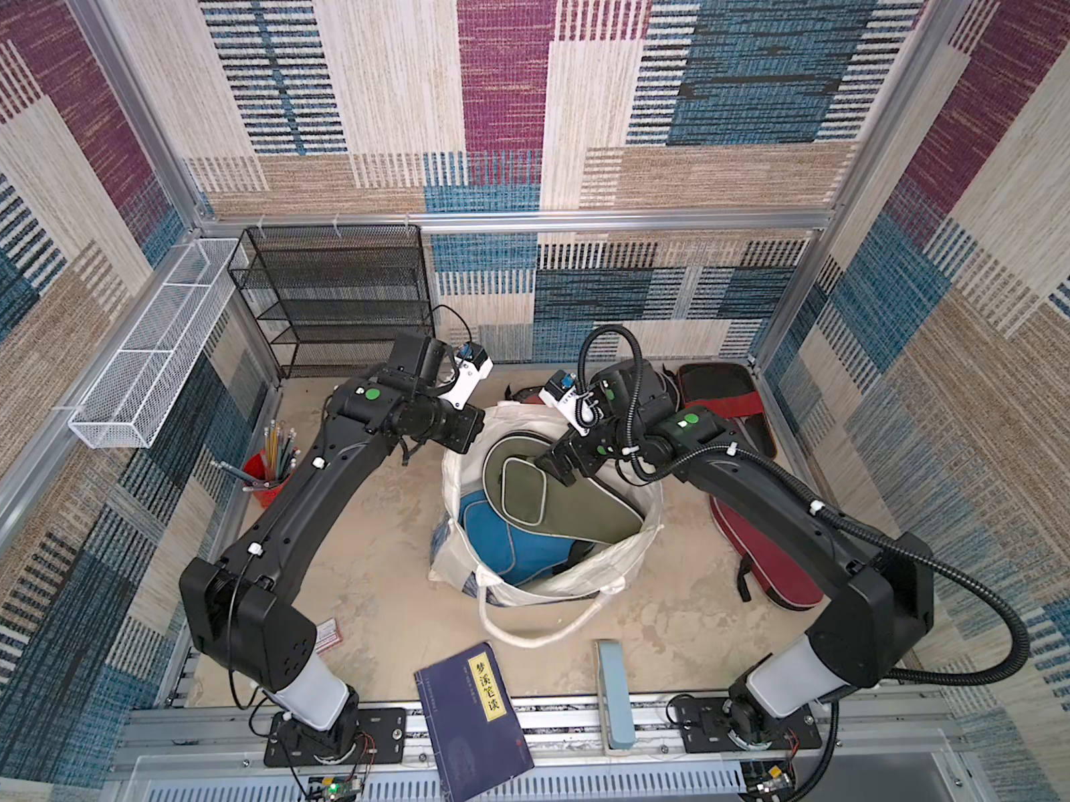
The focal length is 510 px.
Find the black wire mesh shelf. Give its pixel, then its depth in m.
(303, 277), 1.075 m
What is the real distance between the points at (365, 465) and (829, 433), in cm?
95.3
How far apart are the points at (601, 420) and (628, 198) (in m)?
0.486
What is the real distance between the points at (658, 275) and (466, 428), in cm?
64.5
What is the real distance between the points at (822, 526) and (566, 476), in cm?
32.2
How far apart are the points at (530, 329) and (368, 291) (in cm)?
37.7
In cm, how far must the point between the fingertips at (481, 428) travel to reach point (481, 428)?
1.2
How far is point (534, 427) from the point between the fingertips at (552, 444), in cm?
5.3
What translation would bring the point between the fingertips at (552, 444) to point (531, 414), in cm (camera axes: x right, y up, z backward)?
-3.3, 4.8, -0.2
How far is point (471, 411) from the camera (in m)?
0.685
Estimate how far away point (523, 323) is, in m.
1.178
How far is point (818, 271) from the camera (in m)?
1.038
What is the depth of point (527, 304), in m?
1.141
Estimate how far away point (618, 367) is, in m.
0.652
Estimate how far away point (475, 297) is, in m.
1.124
